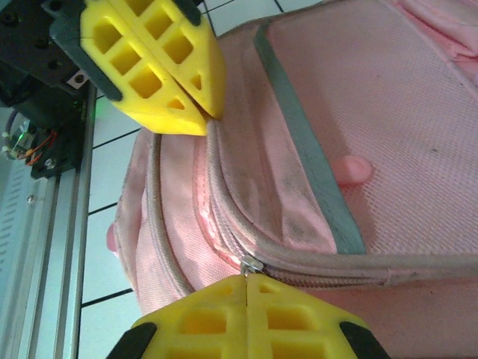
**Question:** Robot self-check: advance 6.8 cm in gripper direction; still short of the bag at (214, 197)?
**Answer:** No.

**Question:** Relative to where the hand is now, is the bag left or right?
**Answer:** Left.

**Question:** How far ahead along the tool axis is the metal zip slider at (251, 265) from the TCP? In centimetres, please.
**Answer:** 1.2 cm.

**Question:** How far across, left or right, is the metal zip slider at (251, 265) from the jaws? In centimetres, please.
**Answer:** Right 0.2 cm.

